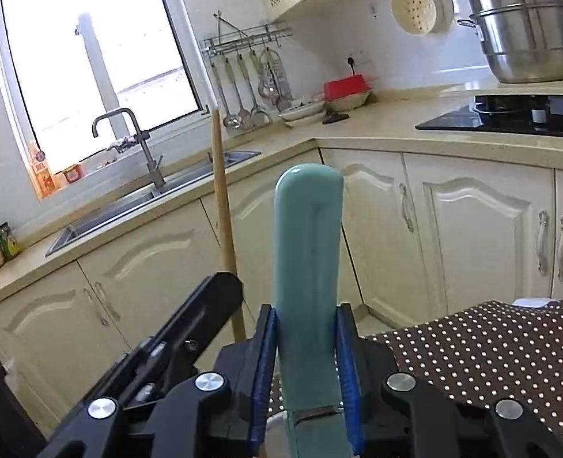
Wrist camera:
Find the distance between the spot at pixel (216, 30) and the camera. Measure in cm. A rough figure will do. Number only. 145
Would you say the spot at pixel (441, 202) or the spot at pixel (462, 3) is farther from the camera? spot at pixel (462, 3)
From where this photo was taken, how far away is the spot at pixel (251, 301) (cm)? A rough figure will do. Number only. 118
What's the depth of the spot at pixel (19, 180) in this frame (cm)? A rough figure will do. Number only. 123
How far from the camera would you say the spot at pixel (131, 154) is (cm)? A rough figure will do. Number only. 142
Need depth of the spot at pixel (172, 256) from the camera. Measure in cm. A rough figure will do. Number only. 103
